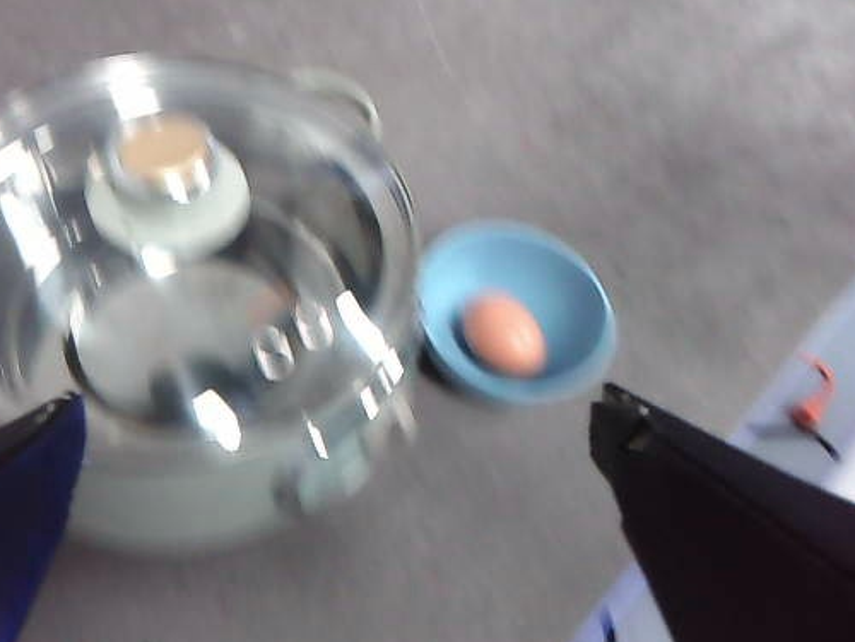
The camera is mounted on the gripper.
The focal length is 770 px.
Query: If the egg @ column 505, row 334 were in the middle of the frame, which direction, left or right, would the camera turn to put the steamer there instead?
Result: left
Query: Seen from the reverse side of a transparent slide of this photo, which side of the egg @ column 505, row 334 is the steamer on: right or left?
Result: right
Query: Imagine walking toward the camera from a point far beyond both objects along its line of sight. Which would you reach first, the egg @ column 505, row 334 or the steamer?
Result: the egg
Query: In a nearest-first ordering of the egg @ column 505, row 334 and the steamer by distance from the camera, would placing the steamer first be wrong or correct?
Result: correct
